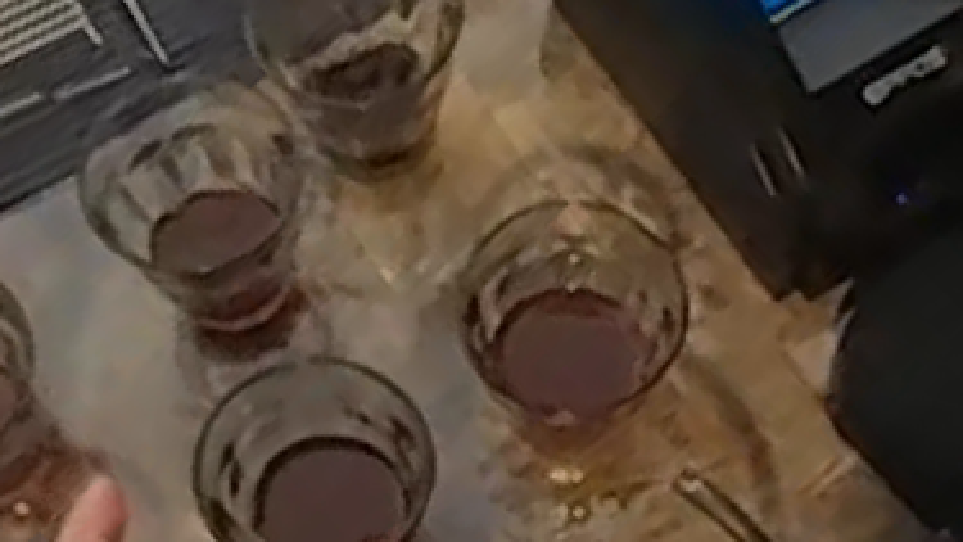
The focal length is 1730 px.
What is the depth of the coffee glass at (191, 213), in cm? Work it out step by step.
Edges: (216, 79), (216, 344)
Physical size ≈ 10.3 cm
Size in pixels = 344 − 79 = 265 px
Depth = focal length × physical size / size in pixels = 1730 × 10.3 / 265 = 67.2 cm
